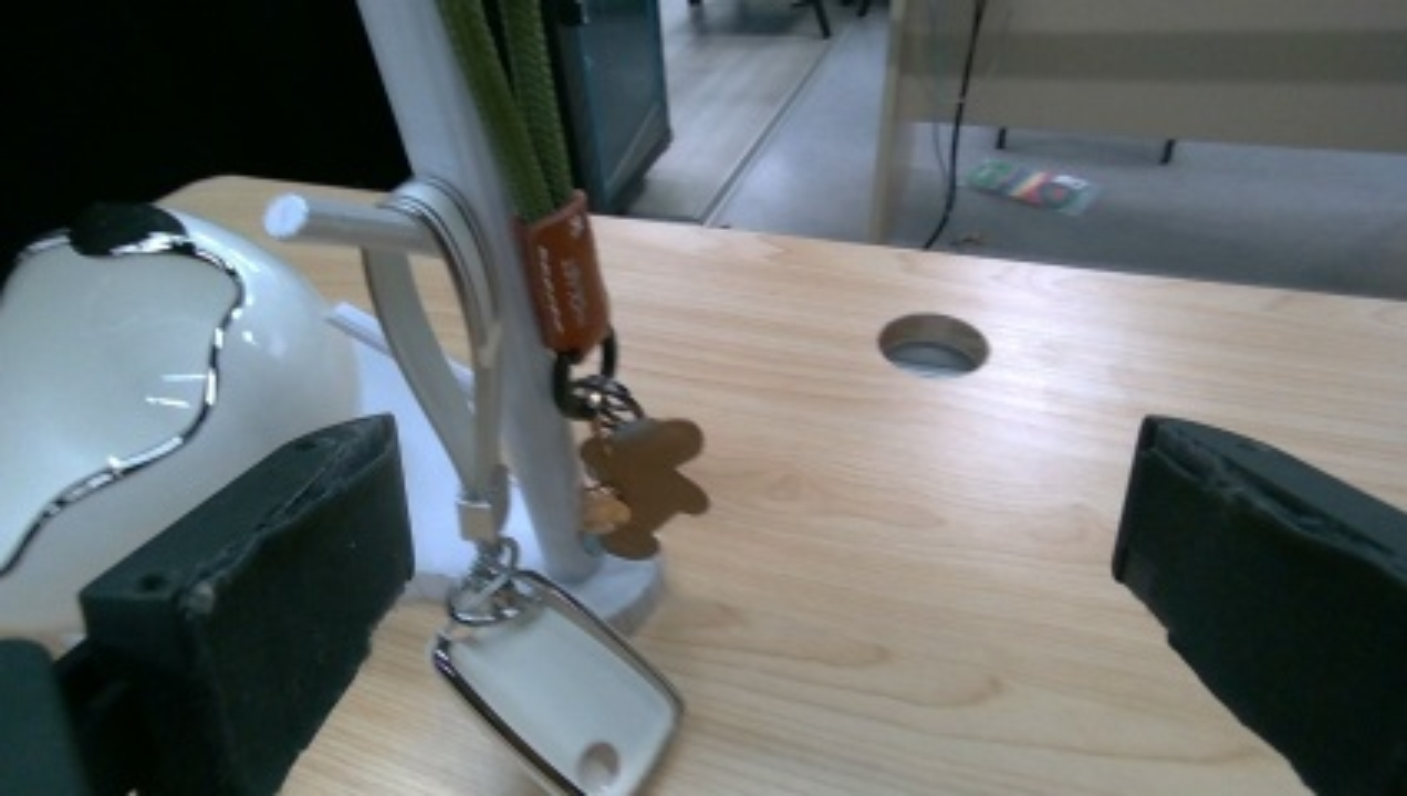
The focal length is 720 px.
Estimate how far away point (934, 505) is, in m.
0.262
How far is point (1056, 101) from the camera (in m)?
1.242
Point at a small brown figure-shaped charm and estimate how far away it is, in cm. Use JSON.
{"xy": [632, 456], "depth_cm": 20.4}
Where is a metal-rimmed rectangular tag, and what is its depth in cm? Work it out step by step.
Position in the image: (545, 671)
Edge pixels: (507, 741), (620, 639)
Apparent size = √((620 - 507)² + (741 - 639)²) = 152 px
Physical size ≈ 3.7 cm
Distance from the camera = focal length · physical size / apparent size = 720 · 3.7 / 152 = 17.5 cm
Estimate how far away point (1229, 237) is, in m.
1.541
